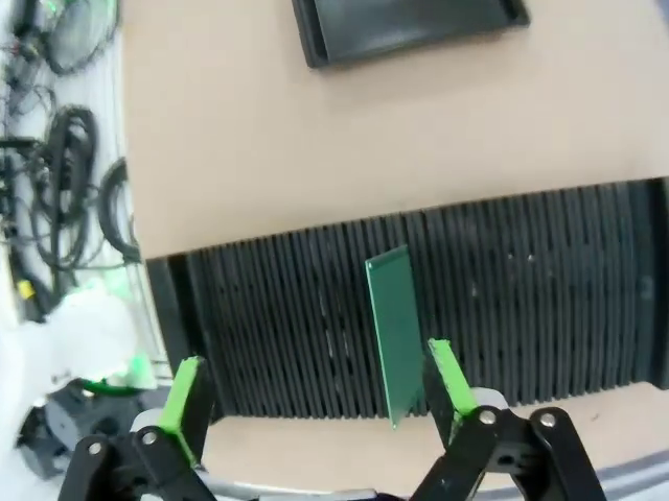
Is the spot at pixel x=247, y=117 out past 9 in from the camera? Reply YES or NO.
YES
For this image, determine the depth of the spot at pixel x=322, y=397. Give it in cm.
32.8 cm
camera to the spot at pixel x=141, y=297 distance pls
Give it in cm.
56.4 cm
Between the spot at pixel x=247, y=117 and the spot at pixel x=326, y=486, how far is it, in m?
0.396 m
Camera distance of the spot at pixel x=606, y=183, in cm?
23.5 cm
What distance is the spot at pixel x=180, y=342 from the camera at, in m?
0.334 m
